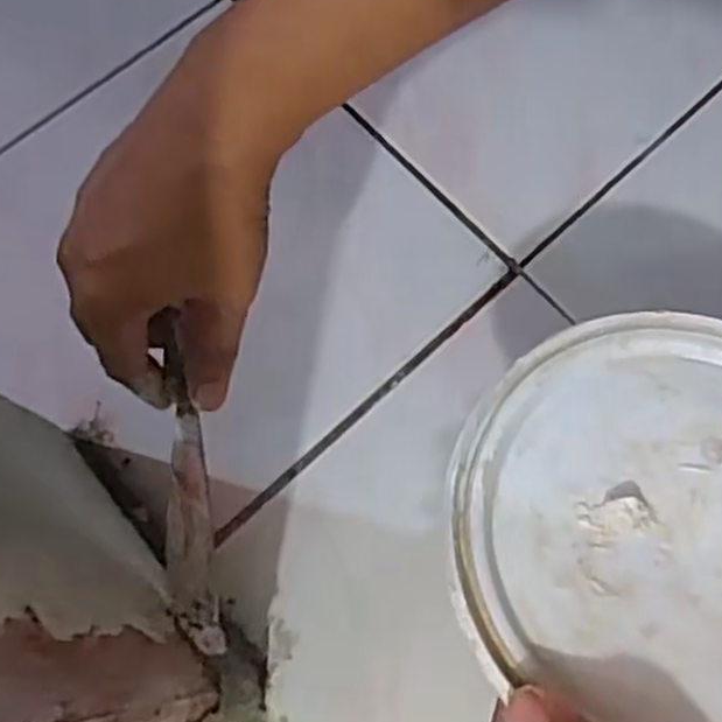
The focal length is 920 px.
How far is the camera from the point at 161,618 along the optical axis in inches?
17.94

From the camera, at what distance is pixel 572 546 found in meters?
0.332

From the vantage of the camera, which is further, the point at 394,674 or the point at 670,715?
the point at 394,674

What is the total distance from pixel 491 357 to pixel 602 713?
302 millimetres

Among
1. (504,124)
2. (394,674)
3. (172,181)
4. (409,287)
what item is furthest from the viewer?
(504,124)

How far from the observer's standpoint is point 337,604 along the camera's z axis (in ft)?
1.806

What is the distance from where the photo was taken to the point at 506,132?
0.747 meters

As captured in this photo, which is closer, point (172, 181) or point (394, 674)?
point (172, 181)

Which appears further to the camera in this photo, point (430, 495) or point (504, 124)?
point (504, 124)

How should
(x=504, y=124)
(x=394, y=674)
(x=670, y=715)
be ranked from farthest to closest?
(x=504, y=124) > (x=394, y=674) > (x=670, y=715)

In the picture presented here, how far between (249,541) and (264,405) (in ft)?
0.270

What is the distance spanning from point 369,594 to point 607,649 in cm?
25.0

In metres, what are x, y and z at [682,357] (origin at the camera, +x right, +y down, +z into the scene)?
(0.134, -0.001, 0.367)

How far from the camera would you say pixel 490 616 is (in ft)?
1.048

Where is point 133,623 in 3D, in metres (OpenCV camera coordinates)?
(-0.095, 0.112, 0.428)

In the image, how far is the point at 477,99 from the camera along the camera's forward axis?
0.728 metres

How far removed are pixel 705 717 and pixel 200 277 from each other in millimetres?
241

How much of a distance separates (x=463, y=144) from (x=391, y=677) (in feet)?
1.383

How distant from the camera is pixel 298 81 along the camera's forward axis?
325 mm

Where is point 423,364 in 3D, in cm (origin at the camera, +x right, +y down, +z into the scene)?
(4.1, 0.1, 58.1)

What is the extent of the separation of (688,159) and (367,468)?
0.304 m

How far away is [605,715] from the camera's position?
303 mm

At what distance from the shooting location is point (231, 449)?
0.585m
